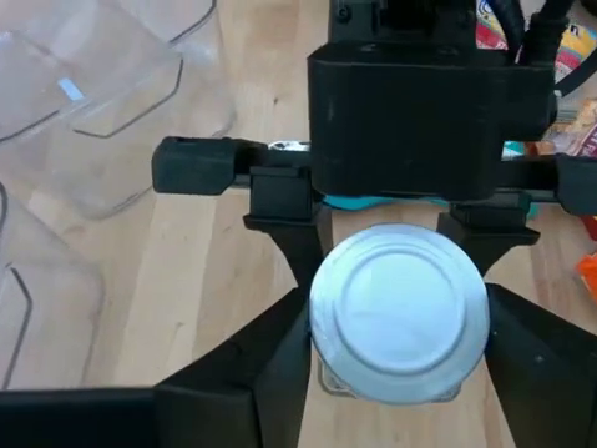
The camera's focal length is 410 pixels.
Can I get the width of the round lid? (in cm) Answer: 4.1 cm
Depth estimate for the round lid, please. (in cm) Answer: 8.9 cm
